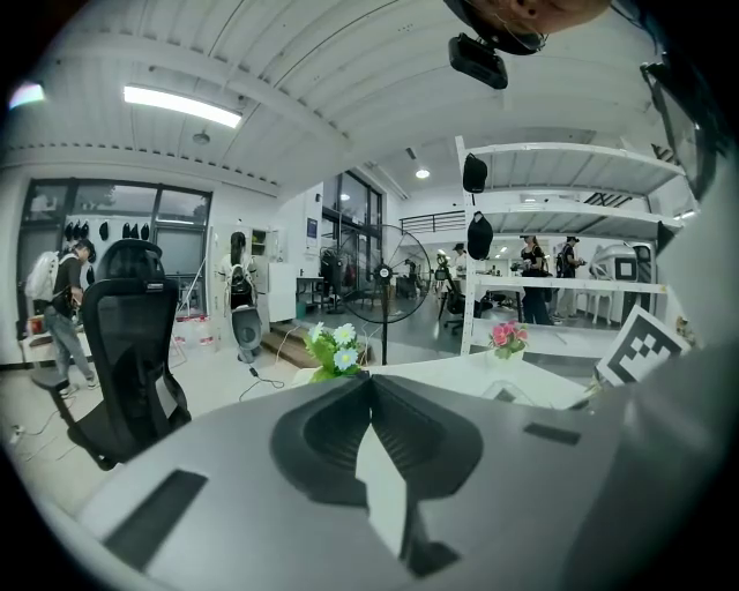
How far apart are the spot at pixel 308,165 and the spot at pixel 292,229 in real space, point to point? [meters] Answer in JSON.
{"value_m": 1.40}
The spot at pixel 292,229 and the spot at pixel 326,323: which of them is farther from the lens? Answer in JSON.
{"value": "spot at pixel 292,229"}
Measure the spot at pixel 326,323 to the spot at pixel 520,369, straight line. [meters] Answer in JSON.
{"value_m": 2.75}
From the viewpoint of this shot, is the spot at pixel 366,328 under 5 metres away? Answer in JSON.
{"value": true}
Estimate the camera's range to the spot at pixel 308,165. [meters] Answer in JSON.
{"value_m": 2.36}
